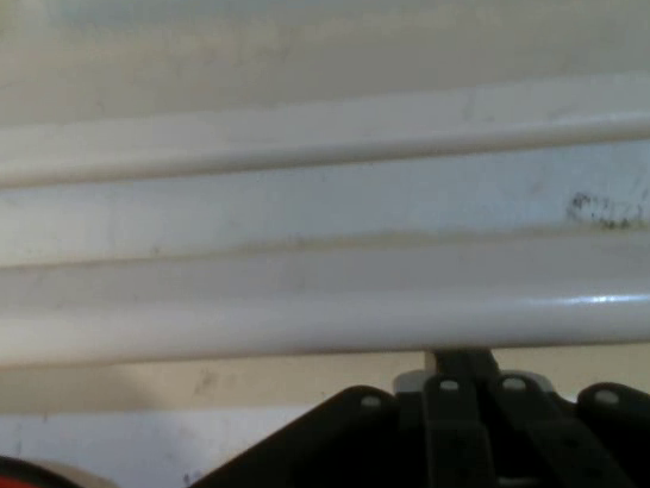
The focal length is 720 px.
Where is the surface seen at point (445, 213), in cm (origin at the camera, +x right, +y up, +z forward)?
(4.7, 1.2, 27.9)

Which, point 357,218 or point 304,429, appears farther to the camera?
point 357,218

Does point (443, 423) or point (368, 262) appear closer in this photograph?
point (443, 423)

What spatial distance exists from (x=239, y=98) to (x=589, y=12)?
0.473ft

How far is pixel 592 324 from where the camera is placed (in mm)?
142

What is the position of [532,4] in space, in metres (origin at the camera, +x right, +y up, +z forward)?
(0.083, 0.097, 0.291)

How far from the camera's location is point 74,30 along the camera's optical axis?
12.60 inches

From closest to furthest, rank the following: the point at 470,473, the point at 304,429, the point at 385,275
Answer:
the point at 470,473
the point at 304,429
the point at 385,275

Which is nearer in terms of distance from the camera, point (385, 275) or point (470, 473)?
point (470, 473)

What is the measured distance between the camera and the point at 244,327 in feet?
0.494

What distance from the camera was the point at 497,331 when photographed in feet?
0.476

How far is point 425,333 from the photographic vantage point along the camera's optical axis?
147 millimetres

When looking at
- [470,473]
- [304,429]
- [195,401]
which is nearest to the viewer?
[470,473]

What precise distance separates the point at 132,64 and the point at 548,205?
0.601 feet

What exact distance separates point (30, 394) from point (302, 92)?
163 mm

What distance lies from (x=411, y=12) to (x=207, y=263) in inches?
7.14

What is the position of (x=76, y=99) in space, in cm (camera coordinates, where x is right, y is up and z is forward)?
(-10.7, 6.3, 31.2)

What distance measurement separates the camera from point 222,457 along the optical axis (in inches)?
10.71

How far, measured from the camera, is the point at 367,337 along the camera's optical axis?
5.85 inches

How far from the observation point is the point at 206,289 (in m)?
0.155

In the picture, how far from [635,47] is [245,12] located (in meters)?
0.158

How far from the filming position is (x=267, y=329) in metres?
0.150
